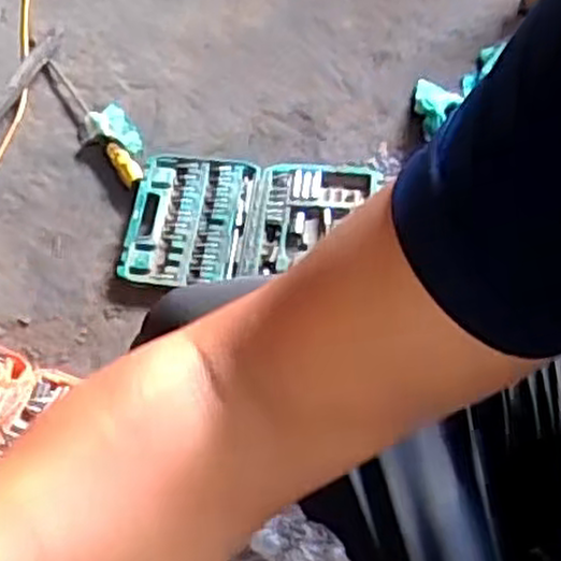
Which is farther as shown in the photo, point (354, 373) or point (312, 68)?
point (312, 68)

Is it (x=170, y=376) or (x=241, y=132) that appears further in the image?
(x=241, y=132)

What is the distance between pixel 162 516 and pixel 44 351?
0.90 meters

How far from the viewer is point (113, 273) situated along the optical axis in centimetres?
128.0

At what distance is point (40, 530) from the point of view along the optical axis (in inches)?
12.65

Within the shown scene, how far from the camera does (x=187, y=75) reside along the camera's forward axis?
1.49m

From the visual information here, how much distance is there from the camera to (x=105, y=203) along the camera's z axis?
4.450 ft

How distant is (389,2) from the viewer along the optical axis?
156.2 cm

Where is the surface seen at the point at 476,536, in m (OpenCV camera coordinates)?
(0.136, 0.178, 0.571)

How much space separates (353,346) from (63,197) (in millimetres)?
1104

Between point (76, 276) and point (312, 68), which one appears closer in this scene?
point (76, 276)

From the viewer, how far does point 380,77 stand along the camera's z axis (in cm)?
146.8

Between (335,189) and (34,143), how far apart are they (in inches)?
21.31

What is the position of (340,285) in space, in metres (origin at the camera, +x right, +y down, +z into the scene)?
(0.024, 0.002, 0.338)

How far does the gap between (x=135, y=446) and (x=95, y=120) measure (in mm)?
1164

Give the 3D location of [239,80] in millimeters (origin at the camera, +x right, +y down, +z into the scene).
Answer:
(-75, -357, 1452)

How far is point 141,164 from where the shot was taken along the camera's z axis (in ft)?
4.43

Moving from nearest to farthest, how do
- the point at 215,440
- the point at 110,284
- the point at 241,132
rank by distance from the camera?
the point at 215,440, the point at 110,284, the point at 241,132

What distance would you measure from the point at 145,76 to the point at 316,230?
472 millimetres

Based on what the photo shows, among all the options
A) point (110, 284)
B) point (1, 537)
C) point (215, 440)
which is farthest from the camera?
point (110, 284)

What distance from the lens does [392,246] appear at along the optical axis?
1.062 feet

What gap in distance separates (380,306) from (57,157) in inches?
46.25

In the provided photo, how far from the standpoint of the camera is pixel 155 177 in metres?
1.33
